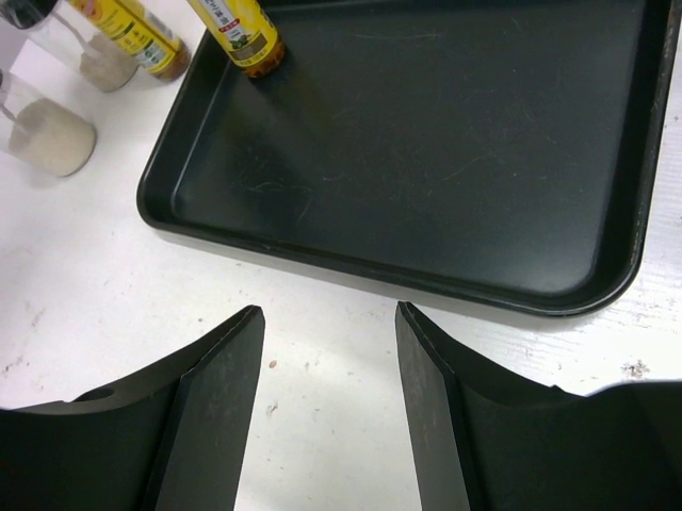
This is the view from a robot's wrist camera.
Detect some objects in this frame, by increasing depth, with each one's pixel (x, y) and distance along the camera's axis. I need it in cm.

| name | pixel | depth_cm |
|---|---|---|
| black tray | [497, 152] | 25.6 |
| yellow labeled bottle | [249, 38] | 31.9 |
| yellow labeled bottle | [128, 23] | 34.5 |
| clear glass jar | [54, 26] | 36.4 |
| clear glass jar | [35, 129] | 36.9 |

